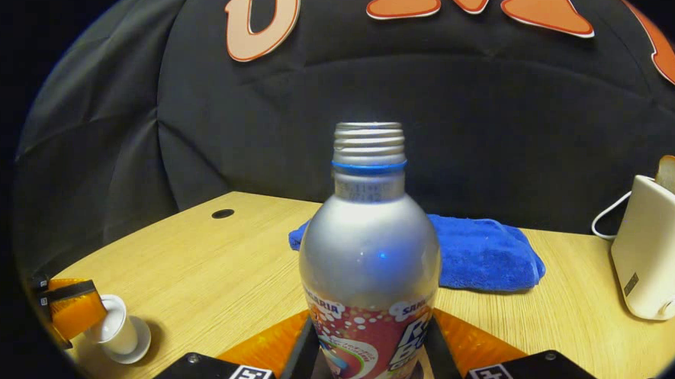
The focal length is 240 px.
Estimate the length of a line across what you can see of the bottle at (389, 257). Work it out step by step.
Real size ≈ 5.6 cm
Edges: (300, 259), (440, 257)
Size in pixels = √((440 - 300)² + (259 - 257)²) = 140 px
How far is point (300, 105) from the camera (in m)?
0.417
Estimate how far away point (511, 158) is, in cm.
31.9
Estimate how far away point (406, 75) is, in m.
0.315
